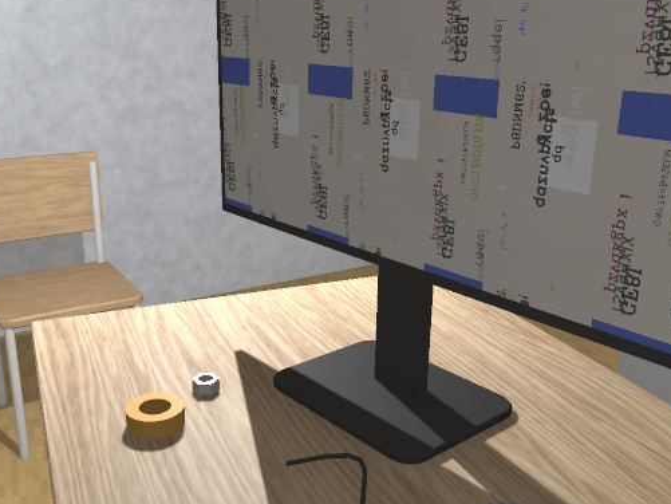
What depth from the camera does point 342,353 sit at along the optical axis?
0.894 metres

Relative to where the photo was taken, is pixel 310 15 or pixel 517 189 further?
pixel 310 15

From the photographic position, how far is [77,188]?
8.289 ft

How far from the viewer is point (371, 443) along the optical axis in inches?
28.14

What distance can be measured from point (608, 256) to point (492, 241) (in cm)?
10.8

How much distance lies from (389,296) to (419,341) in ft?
0.182

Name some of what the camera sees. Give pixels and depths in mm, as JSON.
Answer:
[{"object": "monitor", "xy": [484, 146], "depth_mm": 652}, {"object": "nut", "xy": [205, 384], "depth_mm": 805}]

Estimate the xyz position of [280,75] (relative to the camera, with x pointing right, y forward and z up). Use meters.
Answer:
(-0.061, 0.841, 0.196)

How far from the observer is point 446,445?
28.05 inches

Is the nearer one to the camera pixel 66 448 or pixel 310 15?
pixel 66 448

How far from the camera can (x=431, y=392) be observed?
0.807 meters

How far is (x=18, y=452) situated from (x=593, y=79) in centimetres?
222.5

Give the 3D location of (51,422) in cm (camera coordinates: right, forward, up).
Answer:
(-28.6, 74.7, -17.2)

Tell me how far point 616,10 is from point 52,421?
2.058 feet

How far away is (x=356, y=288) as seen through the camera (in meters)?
1.132

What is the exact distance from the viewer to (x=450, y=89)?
66.7cm

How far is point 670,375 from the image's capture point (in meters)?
2.454

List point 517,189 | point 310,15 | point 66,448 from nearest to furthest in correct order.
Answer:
point 517,189 < point 66,448 < point 310,15
